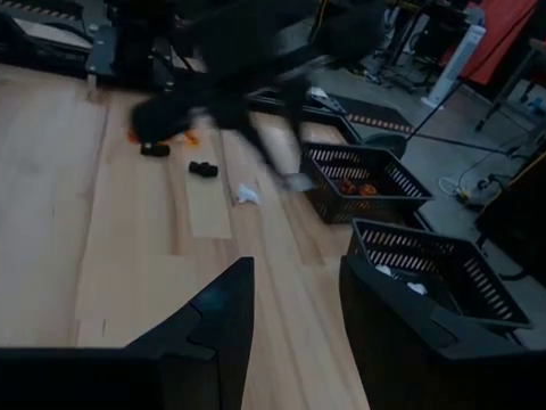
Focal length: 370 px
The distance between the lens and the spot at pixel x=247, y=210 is 16.4 in.
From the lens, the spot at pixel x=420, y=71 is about 170.5 in away.
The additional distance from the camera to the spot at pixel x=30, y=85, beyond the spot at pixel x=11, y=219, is 6.4 in.
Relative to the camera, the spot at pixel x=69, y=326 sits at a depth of 9.9 in.
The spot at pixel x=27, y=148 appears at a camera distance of 14.7 in.
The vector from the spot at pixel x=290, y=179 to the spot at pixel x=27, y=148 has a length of 11.2 in.
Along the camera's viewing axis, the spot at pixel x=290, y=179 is 11.4 in out.
